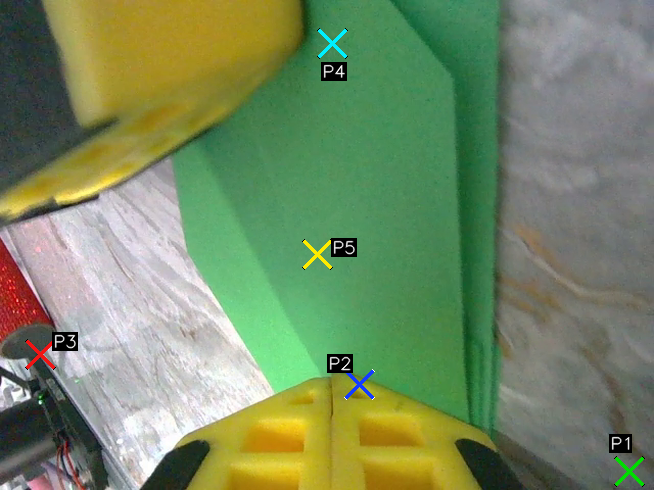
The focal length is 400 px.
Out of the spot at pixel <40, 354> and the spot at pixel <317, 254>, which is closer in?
spot at pixel <317, 254>

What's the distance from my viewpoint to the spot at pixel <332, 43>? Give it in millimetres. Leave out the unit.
69

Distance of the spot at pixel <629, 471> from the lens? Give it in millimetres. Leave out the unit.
56

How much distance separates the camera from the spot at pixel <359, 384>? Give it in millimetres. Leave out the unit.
84

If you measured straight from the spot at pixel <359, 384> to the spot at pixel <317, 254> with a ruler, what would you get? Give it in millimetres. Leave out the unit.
29

